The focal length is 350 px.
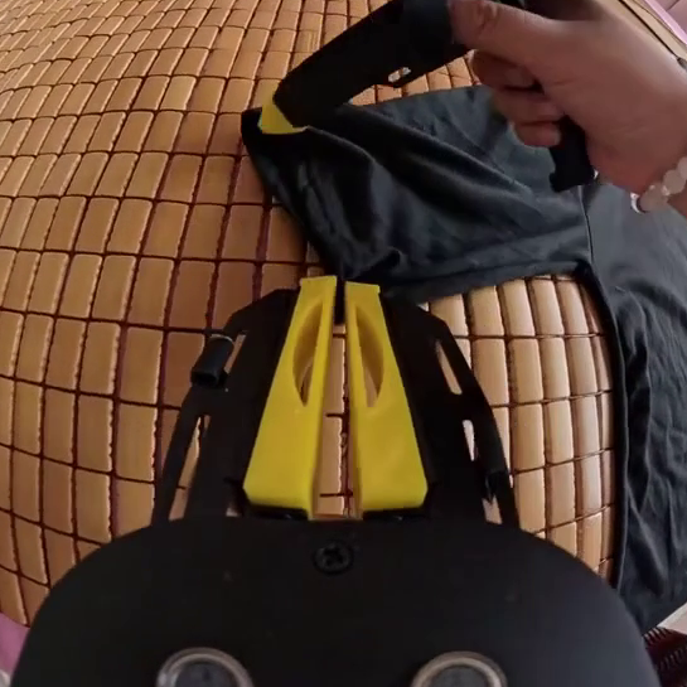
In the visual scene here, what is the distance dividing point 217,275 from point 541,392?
8.71 inches

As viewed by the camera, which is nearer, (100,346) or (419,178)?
(100,346)

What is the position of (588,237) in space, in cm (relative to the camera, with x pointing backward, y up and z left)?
(-25.3, 8.3, -21.2)

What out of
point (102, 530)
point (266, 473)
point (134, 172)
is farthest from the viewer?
point (134, 172)

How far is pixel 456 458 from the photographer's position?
2.80 inches

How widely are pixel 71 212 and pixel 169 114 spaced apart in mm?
107

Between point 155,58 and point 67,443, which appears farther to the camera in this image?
point 155,58

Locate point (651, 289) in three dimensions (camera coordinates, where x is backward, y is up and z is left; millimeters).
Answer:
(-260, 38, -292)

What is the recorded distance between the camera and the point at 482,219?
23.4cm

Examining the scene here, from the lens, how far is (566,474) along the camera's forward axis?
21.2 centimetres

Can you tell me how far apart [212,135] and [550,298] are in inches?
10.94

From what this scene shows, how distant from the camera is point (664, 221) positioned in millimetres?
296

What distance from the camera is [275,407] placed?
80 mm

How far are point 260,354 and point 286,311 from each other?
0.059 ft

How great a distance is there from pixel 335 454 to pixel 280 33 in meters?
0.363

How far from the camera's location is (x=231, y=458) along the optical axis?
0.231 feet

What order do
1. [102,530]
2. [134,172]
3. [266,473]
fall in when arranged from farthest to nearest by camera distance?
[134,172], [102,530], [266,473]

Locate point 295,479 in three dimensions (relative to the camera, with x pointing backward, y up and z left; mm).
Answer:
(-68, -27, 9)

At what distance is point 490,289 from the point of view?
0.748 feet

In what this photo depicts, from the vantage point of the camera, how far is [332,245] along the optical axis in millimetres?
207

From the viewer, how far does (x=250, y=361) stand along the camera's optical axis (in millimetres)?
89

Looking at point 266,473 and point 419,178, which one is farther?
point 419,178

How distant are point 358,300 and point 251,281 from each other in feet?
0.366
